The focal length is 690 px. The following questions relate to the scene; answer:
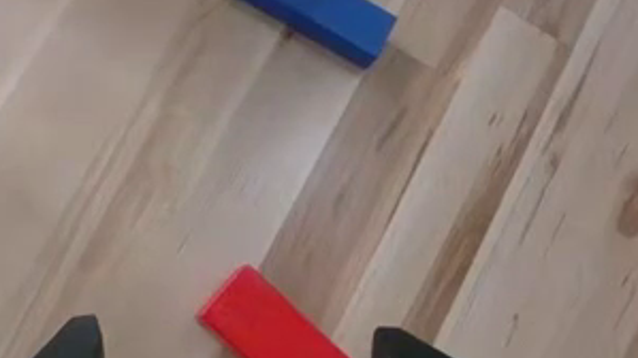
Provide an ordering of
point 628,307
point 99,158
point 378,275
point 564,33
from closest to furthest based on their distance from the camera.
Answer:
point 99,158 → point 378,275 → point 628,307 → point 564,33

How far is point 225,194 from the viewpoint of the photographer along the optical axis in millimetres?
312

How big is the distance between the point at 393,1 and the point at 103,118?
6.03 inches

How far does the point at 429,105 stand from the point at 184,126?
0.119 metres

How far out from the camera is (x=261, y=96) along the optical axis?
1.072 ft

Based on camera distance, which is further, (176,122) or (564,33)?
(564,33)

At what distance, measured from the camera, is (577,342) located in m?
0.342

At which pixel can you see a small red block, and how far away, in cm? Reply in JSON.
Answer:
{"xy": [274, 342], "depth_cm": 27.7}

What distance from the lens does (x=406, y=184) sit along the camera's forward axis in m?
0.336

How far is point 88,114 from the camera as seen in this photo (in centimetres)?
30.4

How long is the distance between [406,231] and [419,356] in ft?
0.789

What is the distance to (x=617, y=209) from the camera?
1.190ft

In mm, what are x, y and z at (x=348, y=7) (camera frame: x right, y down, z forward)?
(12, -78, 331)

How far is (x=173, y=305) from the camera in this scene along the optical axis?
29.5cm

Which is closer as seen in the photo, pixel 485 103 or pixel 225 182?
pixel 225 182

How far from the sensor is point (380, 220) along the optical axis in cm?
32.9

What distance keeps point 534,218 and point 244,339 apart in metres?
0.159

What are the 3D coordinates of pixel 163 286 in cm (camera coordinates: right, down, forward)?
(-6.9, 4.7, 29.6)
